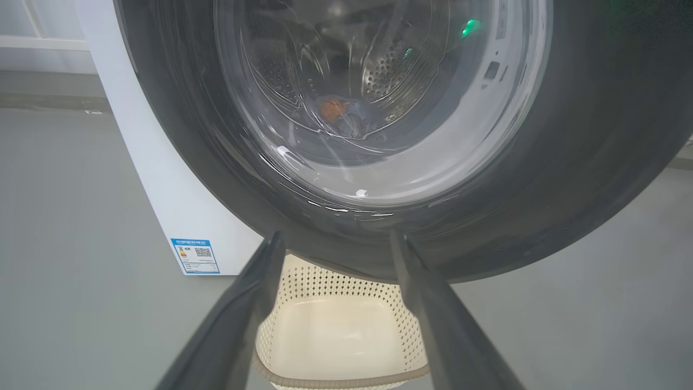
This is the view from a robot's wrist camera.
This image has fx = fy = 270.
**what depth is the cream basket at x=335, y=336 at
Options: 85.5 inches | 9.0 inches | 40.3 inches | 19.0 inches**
19.0 inches

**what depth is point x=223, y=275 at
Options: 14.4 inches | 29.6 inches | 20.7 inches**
20.7 inches

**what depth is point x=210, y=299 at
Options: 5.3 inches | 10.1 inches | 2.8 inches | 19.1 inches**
19.1 inches

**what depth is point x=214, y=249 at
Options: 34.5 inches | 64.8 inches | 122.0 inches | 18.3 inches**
18.3 inches

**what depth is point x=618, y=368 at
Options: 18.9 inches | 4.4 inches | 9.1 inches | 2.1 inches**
18.9 inches

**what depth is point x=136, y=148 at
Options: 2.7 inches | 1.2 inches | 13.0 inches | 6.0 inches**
13.0 inches

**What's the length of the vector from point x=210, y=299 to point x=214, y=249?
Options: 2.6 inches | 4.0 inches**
4.0 inches

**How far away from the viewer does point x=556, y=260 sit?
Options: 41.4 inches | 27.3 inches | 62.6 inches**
27.3 inches

